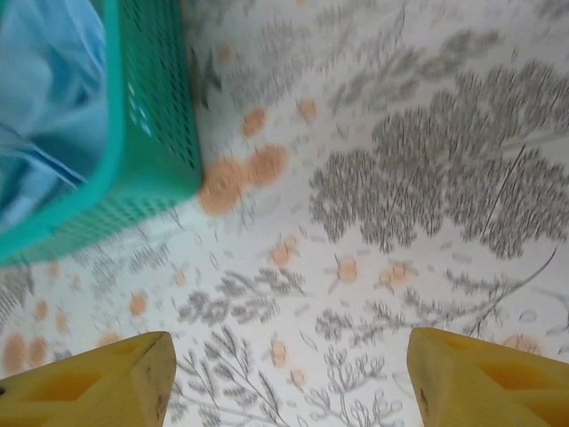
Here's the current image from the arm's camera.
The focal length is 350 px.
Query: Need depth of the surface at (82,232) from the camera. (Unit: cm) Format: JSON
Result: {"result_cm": 26.8}
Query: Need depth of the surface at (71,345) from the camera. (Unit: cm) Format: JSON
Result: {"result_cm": 31.1}
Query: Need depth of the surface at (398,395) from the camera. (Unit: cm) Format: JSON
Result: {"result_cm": 18.3}
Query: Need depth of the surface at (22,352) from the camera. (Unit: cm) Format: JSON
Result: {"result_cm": 34.3}
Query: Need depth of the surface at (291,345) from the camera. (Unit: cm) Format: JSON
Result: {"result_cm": 21.6}
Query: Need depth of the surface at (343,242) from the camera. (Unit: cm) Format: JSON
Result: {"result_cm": 21.4}
